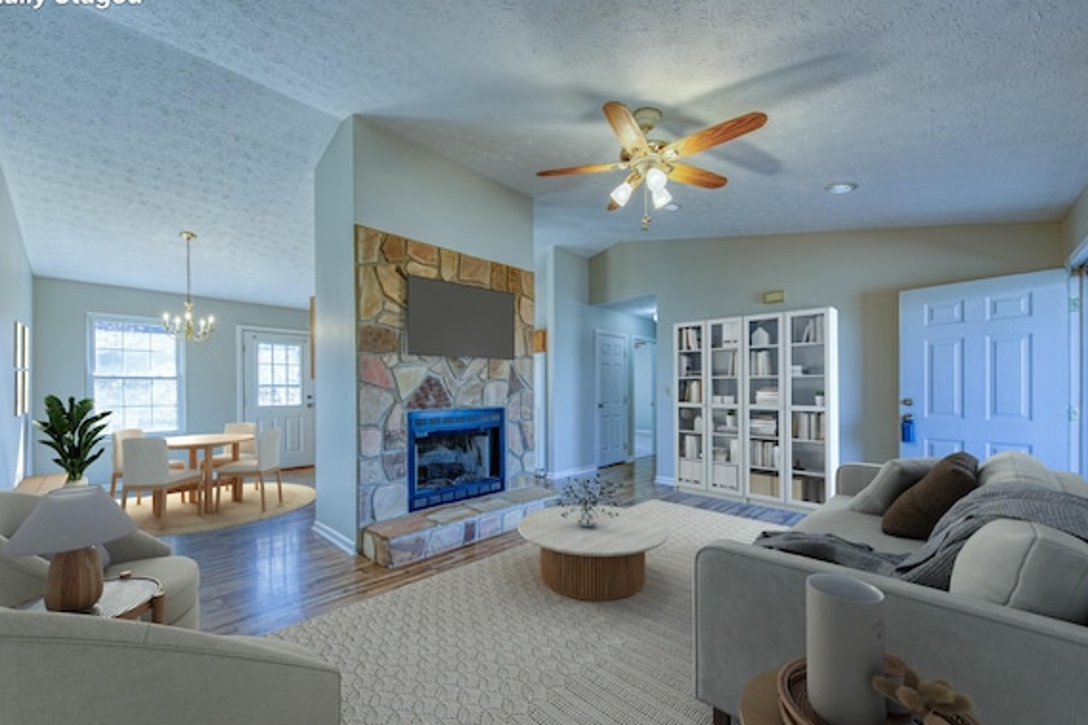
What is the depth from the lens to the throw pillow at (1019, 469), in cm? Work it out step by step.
Edge pixels: (979, 475), (1057, 479)
Real size parallel to the image plane ≈ 36.1 cm
Size in pixels = sqrt((1057 - 979)^2 + (479 - 475)^2) = 78 px
Focal length ≈ 480 px
Depth = focal length * real size / size in pixels = 480 * 36.1 / 78 = 222.2 cm
